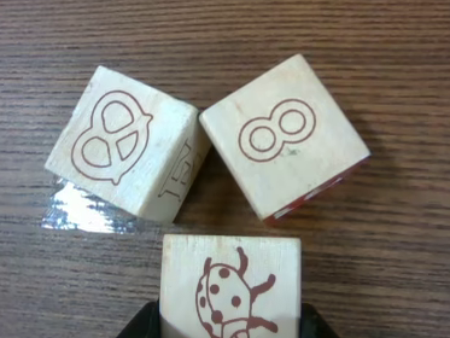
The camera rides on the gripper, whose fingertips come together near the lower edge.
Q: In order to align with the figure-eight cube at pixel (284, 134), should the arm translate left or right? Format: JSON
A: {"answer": "right"}
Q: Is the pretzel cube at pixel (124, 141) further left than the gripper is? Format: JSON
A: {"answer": true}
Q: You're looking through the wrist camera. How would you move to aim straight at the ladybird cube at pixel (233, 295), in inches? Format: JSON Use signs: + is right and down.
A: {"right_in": 0.0, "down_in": -0.6}
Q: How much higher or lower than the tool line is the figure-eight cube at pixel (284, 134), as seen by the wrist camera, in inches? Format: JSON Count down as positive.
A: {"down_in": -1.7}
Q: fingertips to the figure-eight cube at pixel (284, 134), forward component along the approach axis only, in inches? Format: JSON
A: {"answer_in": 0.7}
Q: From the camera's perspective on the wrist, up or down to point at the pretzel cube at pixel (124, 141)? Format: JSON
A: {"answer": "up"}
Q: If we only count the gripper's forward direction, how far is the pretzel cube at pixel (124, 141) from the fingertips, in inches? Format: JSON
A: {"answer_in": 0.8}
